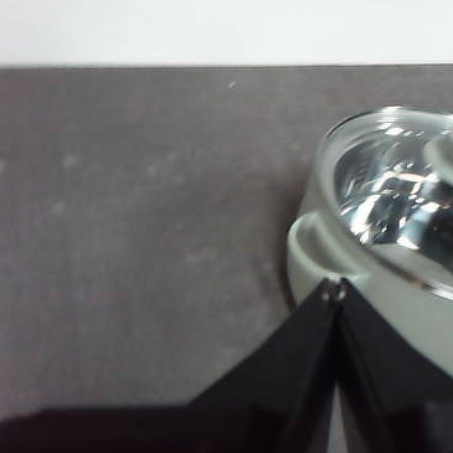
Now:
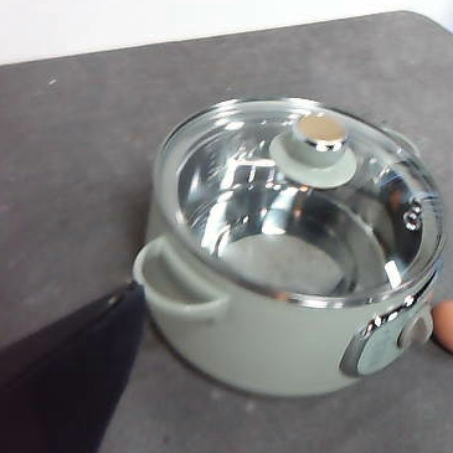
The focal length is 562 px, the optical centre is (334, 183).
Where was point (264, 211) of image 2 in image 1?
[404, 220]
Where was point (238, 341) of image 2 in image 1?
hidden
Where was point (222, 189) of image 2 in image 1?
[371, 191]
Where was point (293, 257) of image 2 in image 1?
[425, 266]
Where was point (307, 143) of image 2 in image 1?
out of view
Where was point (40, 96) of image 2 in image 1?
[220, 94]
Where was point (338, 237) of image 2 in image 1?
out of view
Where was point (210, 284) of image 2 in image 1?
[353, 260]
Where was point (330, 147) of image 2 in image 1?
out of view
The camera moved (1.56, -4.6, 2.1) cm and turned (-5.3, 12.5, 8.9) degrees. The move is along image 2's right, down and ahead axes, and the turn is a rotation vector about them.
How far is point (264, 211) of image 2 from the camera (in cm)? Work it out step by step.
Same point in image 1: (404, 220)
Lens distortion: small
With the camera's turn undone = (404, 220) rotated by (5.3, -12.5, -8.9) degrees = (282, 166)
Disparity in y = 166 - 211 = -45 px
Pixels from centre = 166 - 183 = -17 px
Depth = (focal length · move down - pixels from centre · move ahead) / disparity = (562 · (-4.6) - (-17) · 2.1) / (-45) = (-2585.2 - (-35.7)) / (-45) = -2549.5 / (-45) = 56.7 cm
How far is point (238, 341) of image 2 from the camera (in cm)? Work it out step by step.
Same point in image 1: hidden, so can't triangulate
Depth ≈ 39.4 cm
